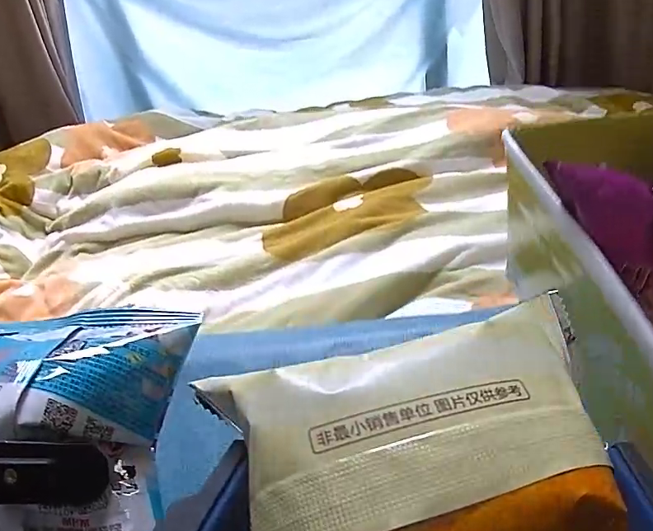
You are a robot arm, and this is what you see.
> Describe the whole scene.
A cream and orange packet with Chinese text is in the foreground, with a blue-and-white packet to its left and an open box holding something purple on the right. Behind them is a bed with a striped, flowered cover. Light blue fabric hangs at the back between brownish curtains.
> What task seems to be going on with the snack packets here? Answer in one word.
Sorting
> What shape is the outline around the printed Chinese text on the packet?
A long, thin rectangle
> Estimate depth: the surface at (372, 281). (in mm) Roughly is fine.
about 625 mm
